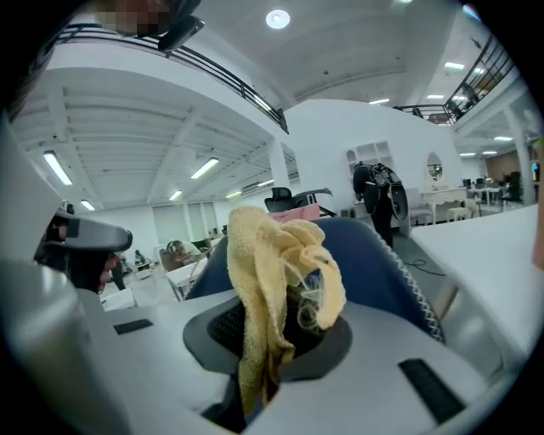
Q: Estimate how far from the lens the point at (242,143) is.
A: Approx. 101.9 in
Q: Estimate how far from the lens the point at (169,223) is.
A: Approx. 173.0 in
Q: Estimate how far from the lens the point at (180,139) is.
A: Approx. 63.5 in
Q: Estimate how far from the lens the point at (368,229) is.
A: Approx. 5.9 in
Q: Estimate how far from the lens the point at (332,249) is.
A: Approx. 5.7 in
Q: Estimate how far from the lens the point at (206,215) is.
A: Approx. 202.0 in
